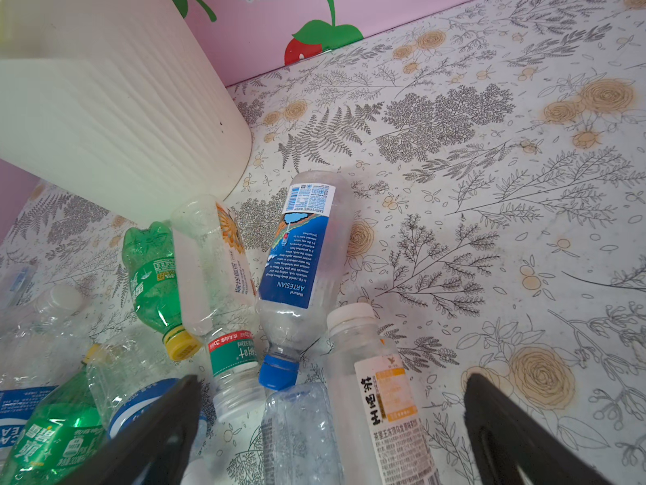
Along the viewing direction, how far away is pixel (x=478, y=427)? Approximately 8.5 centimeters.
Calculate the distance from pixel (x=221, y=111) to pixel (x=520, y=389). Approximately 40.5 centimeters.
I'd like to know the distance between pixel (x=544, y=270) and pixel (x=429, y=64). Approximately 28.6 centimeters.
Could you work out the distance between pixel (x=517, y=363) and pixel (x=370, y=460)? Approximately 12.8 centimeters.
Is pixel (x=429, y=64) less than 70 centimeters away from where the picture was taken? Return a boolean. True
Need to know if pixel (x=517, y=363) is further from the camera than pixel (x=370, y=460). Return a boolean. True
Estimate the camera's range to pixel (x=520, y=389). Approximately 19.2 centimeters.
